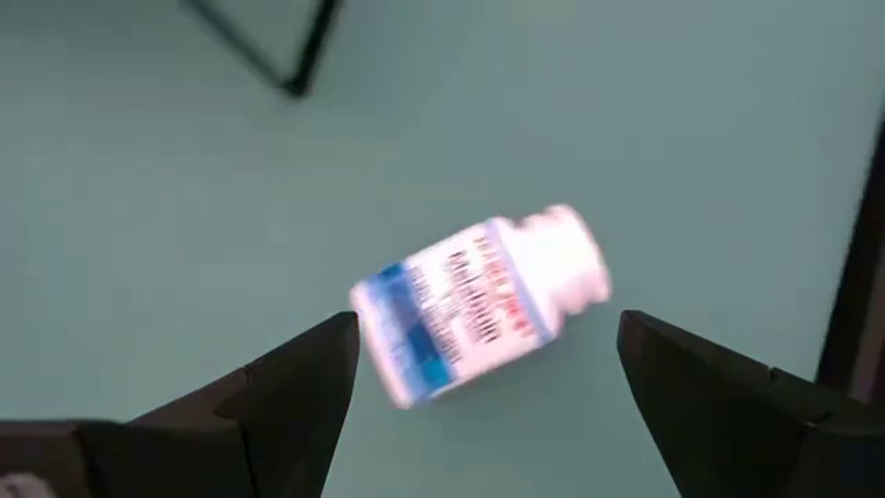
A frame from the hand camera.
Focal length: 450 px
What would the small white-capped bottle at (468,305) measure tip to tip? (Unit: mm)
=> 93 mm
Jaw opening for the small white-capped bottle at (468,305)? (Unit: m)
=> 0.051 m
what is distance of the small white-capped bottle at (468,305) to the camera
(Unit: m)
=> 0.161 m
